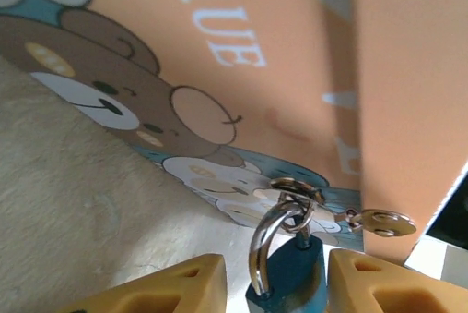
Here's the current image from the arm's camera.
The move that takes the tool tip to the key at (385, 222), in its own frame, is 2.3 cm right, 2.3 cm up and 1.0 cm back.
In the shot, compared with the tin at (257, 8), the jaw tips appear lower.
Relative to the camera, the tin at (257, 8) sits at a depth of 3.8 cm.
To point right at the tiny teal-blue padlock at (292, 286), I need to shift 0.5 cm right and 0.2 cm down.
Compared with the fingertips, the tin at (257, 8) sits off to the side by 0.2 cm left.
